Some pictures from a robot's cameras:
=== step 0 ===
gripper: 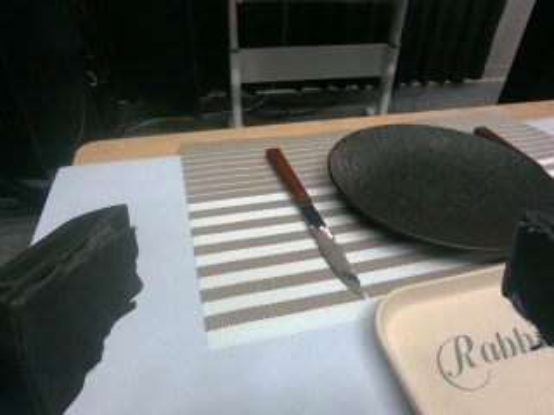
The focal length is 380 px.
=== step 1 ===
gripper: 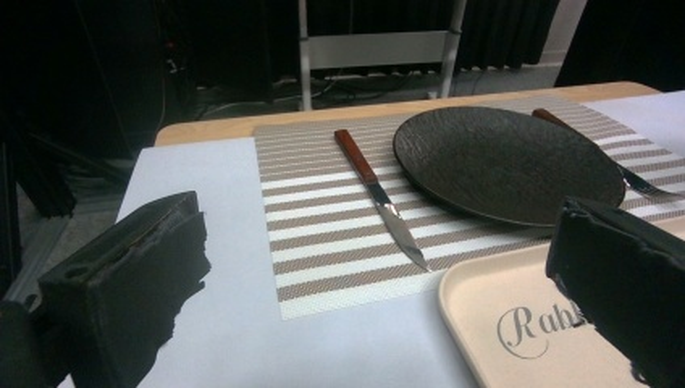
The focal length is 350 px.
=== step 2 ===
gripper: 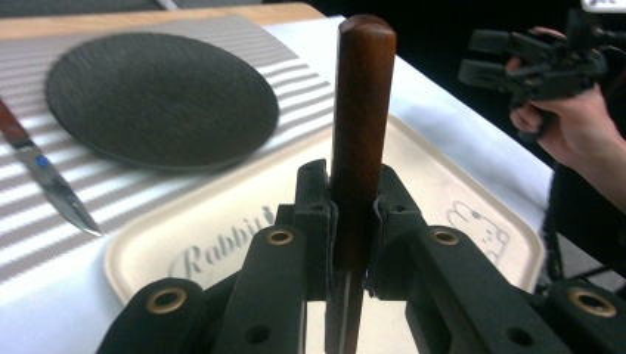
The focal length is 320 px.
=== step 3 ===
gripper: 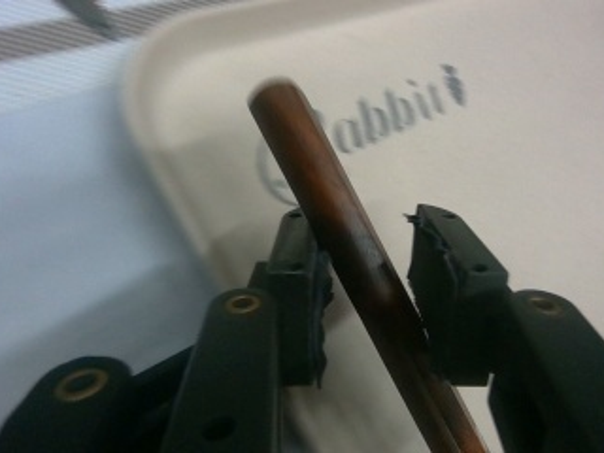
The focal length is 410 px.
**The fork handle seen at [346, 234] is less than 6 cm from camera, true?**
No.

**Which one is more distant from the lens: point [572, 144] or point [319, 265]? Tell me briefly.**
Point [572, 144] is the farther one.

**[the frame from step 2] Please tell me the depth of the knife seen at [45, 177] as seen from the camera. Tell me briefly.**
Its depth is about 23.8 cm.

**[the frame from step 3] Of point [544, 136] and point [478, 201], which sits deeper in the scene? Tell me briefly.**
Point [544, 136] is deeper.

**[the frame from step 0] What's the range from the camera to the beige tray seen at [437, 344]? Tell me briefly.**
Somewhere near 22.3 cm.

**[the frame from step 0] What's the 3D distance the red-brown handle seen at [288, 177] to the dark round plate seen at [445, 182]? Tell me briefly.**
That's roughly 15.2 cm.

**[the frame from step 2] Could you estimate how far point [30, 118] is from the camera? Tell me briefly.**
26.8 cm or so.

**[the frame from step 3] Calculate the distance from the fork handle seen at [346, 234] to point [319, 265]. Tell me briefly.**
That's roughly 0.9 cm.

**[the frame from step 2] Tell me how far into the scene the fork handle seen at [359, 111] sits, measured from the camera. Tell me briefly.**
I'd say 7.7 cm.

